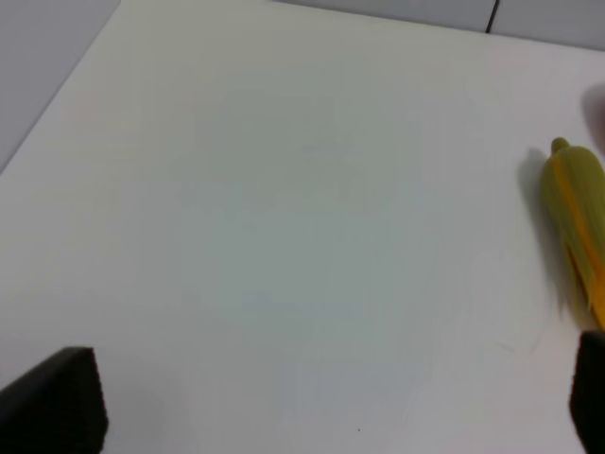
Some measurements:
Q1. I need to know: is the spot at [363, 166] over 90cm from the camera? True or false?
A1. False

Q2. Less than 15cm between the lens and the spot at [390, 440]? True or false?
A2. False

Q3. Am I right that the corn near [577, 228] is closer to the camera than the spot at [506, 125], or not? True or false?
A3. True

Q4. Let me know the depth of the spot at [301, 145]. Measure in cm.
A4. 48cm

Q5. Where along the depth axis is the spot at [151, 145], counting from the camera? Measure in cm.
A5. 46cm

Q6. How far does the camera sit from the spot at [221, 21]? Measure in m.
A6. 0.58m

